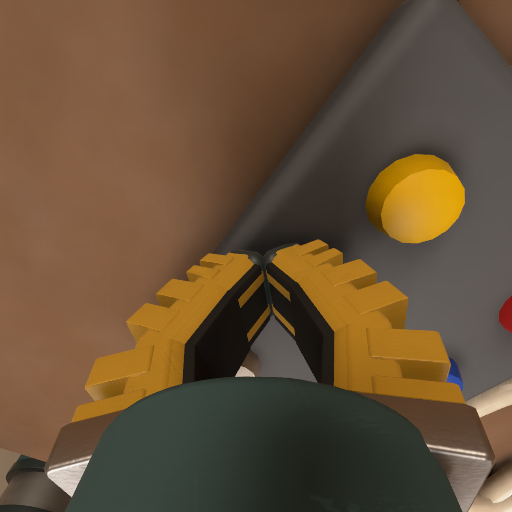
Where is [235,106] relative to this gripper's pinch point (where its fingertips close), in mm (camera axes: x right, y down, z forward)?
(-14, -77, 4)

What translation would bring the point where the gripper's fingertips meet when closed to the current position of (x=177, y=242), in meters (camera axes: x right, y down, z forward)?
(-0.048, -0.022, 0.040)

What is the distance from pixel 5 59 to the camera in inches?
4.57

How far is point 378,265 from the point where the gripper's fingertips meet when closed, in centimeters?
5.1

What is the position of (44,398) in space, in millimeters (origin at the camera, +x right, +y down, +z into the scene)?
(-177, 119, 241)

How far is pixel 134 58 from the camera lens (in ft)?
0.374

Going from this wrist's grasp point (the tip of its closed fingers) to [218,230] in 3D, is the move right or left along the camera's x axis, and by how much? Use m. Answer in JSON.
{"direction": "left", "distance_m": 0.025}

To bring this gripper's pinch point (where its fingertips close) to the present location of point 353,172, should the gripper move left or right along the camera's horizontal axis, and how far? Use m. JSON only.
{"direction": "right", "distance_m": 0.031}

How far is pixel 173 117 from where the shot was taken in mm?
125

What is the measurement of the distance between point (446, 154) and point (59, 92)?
155 mm

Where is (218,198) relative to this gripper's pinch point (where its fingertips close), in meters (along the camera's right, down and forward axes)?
(-0.024, -0.043, 0.026)

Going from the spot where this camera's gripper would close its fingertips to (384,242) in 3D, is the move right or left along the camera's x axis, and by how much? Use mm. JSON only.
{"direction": "right", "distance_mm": 49}

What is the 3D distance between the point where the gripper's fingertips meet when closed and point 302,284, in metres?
0.027

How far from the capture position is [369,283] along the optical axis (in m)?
0.090

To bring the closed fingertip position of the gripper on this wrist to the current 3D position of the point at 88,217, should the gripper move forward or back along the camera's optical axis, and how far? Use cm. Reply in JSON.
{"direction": "forward", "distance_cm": 3.4}

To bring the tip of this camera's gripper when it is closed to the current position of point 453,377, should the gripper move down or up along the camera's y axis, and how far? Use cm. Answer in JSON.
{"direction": "down", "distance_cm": 4.8}

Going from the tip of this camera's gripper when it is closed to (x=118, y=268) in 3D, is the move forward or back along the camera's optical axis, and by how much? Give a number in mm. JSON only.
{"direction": "forward", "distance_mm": 50}

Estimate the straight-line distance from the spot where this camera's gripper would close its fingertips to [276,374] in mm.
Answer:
75

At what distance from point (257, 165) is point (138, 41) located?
66 mm

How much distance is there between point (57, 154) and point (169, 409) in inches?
5.55
